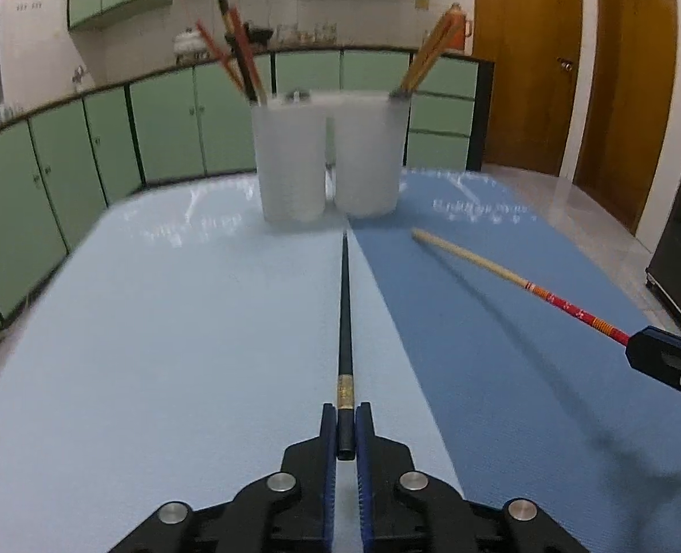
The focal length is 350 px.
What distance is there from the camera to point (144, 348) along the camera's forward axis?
0.686 feet

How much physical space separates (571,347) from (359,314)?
0.156 meters

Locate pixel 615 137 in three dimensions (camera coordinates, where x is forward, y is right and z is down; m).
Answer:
(1.888, 2.040, -1.143)

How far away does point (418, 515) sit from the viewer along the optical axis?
0.062 meters

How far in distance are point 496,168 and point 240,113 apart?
71.43 inches

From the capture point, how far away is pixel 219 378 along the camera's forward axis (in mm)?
190

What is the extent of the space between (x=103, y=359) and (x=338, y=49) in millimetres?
1907

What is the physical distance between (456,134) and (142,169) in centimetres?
197.0

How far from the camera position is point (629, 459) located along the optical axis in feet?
0.426

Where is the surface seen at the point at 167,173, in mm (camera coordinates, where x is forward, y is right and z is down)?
(2020, -1112, -697)

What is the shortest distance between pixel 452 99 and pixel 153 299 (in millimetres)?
1954

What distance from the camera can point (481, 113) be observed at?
5.755 feet

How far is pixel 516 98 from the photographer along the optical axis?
84.25 inches

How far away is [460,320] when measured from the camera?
232 mm

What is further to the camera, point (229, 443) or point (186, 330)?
point (186, 330)

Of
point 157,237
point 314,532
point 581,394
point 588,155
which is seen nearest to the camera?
point 314,532

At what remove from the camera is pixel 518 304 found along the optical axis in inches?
9.76

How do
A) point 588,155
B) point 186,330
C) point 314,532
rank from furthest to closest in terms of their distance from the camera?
point 588,155 → point 186,330 → point 314,532

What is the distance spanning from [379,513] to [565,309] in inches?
7.27

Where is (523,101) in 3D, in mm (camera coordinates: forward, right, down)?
(2147, 1350, -1365)

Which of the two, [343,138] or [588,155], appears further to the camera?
[588,155]

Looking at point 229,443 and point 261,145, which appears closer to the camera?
point 229,443

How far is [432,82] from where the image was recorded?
66.13 inches
